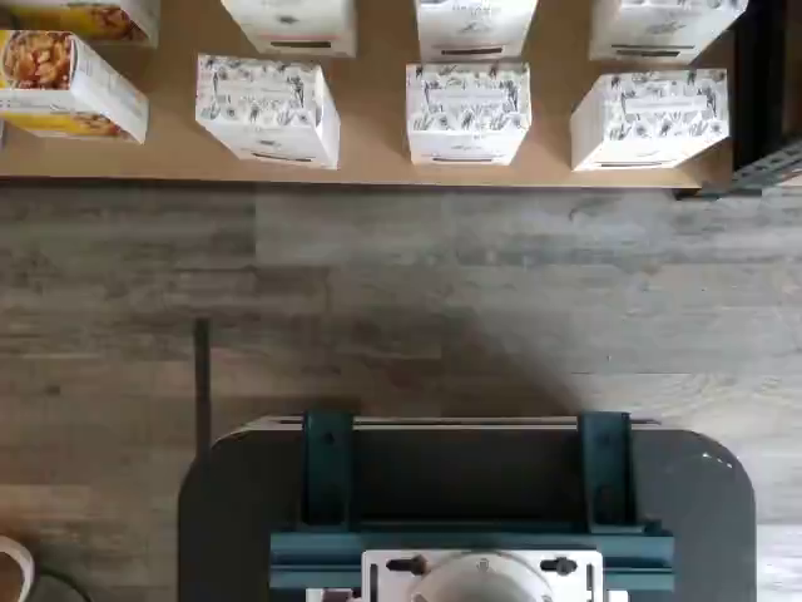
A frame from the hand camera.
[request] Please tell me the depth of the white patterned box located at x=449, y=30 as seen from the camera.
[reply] The white patterned box located at x=449, y=30 has a depth from the camera of 83.8 cm.
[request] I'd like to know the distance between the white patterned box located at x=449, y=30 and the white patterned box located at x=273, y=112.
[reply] The 3D distance between the white patterned box located at x=449, y=30 and the white patterned box located at x=273, y=112 comes to 22.8 cm.
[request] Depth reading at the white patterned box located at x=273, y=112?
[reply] The depth of the white patterned box located at x=273, y=112 is 75.1 cm.
